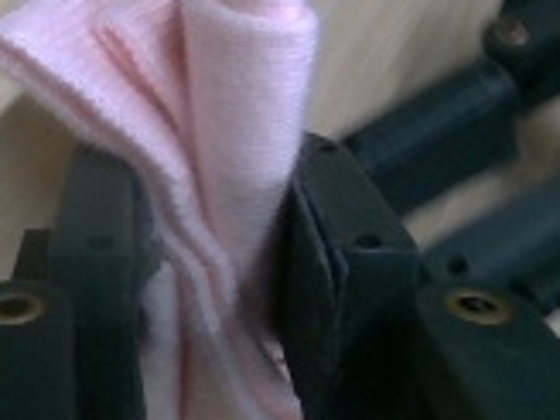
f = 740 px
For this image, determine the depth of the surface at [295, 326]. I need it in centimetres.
9.1 centimetres
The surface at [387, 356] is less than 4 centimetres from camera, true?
no
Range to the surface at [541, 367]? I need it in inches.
2.7 inches
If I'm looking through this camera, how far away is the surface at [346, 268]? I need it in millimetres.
77 millimetres
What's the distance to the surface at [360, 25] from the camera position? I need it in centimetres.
18.8 centimetres
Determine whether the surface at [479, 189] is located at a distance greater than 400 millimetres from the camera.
no
